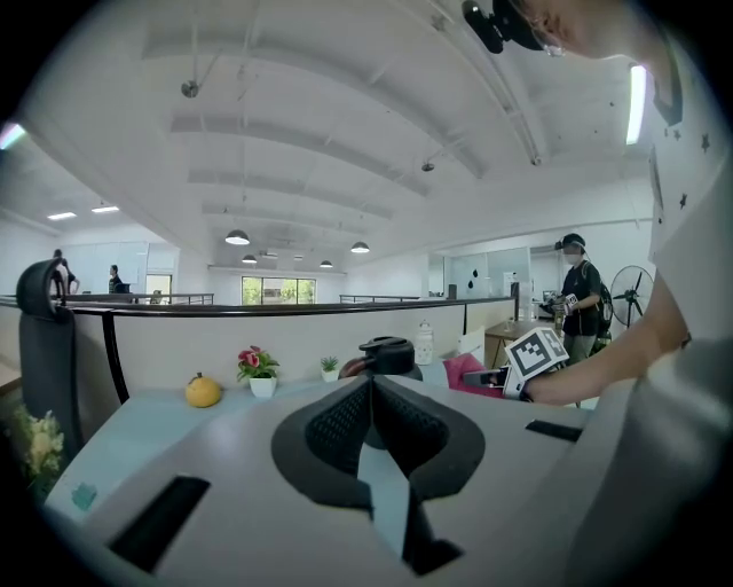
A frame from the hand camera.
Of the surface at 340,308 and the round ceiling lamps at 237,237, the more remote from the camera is the round ceiling lamps at 237,237.
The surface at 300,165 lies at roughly 3.0 meters from the camera.
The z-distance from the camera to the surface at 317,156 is 2.8 meters.
